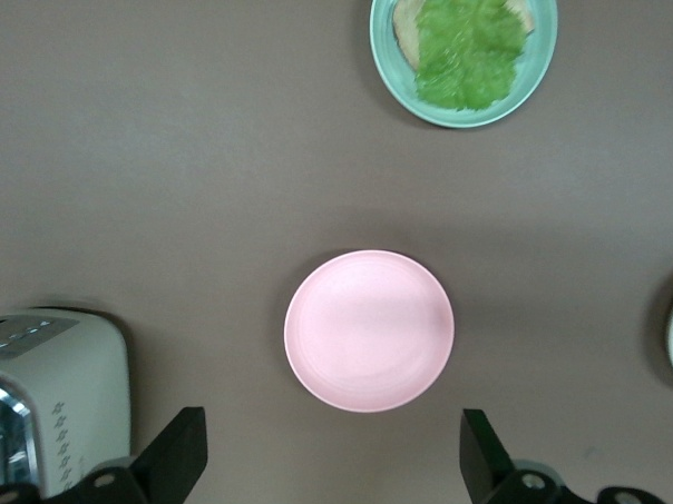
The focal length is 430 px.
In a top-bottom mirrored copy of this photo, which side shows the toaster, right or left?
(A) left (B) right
A
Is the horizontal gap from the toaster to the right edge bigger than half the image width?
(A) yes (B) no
A
